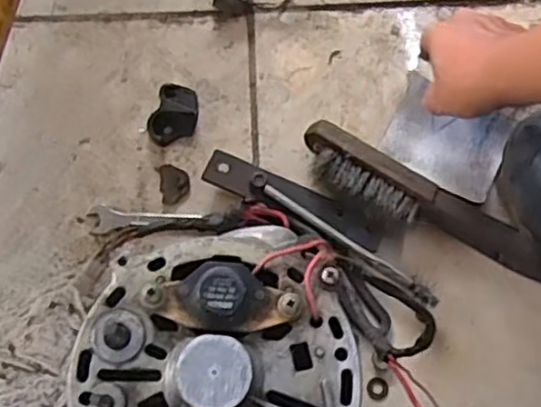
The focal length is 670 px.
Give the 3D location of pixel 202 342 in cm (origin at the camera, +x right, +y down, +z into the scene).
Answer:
(-3.0, 6.2, 30.2)

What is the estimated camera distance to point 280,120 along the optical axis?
0.596 meters

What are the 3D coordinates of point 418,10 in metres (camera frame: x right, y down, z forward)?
(0.138, -0.179, 0.622)

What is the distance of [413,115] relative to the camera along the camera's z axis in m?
0.593

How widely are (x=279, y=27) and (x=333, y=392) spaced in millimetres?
394

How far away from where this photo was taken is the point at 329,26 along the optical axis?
618 mm

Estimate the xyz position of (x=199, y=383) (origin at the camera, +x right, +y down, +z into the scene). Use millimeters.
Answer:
(-31, 80, 296)

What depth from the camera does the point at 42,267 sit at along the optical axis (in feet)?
1.835

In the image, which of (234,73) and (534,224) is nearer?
(534,224)

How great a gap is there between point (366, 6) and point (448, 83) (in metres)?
0.192

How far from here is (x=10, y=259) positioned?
0.559 m

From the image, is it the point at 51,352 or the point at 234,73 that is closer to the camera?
the point at 51,352

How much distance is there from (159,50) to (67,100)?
0.093m

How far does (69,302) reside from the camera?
21.76 inches

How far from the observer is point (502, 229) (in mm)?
544

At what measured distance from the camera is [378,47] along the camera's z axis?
0.614 metres

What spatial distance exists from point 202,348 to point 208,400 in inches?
0.88

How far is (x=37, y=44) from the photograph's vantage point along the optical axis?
0.605 m

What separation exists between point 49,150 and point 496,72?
1.217ft

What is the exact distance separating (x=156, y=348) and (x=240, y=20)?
0.382m
